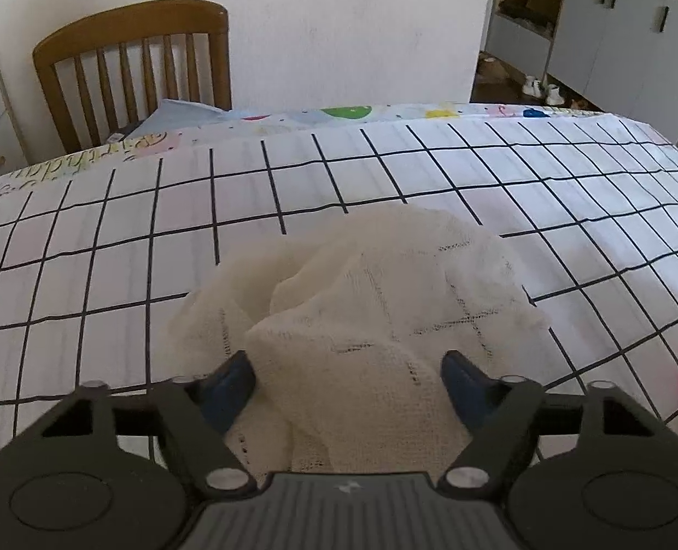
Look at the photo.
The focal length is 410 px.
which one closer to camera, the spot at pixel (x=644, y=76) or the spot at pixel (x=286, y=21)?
spot at pixel (x=286, y=21)
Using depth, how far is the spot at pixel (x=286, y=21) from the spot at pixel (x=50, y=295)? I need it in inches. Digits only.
34.4
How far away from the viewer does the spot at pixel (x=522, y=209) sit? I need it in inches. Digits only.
9.8
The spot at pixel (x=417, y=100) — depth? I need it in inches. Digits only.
43.3
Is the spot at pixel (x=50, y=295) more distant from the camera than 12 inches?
No
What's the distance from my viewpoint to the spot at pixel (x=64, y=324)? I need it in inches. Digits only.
7.0
